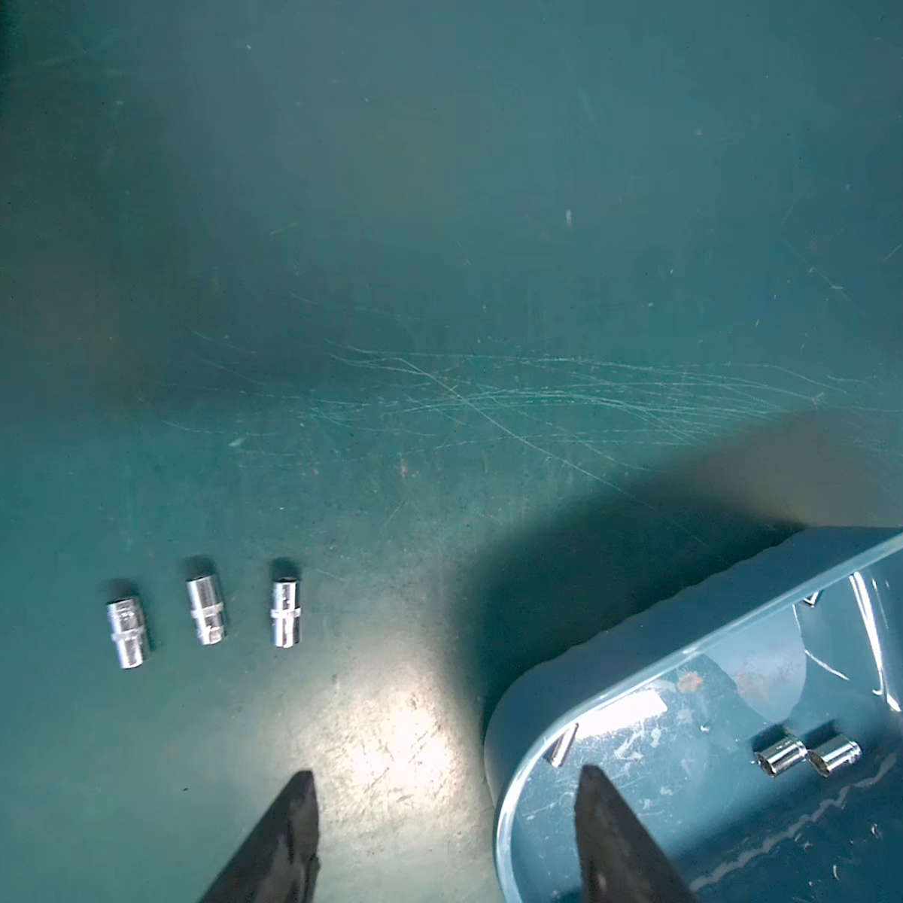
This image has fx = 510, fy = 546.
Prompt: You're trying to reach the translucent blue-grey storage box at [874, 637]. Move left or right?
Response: right

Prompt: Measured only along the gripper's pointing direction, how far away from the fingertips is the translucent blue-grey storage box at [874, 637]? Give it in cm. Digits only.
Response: 14

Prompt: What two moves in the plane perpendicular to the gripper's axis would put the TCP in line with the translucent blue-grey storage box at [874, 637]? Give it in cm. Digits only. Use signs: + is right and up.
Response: [22, -10]

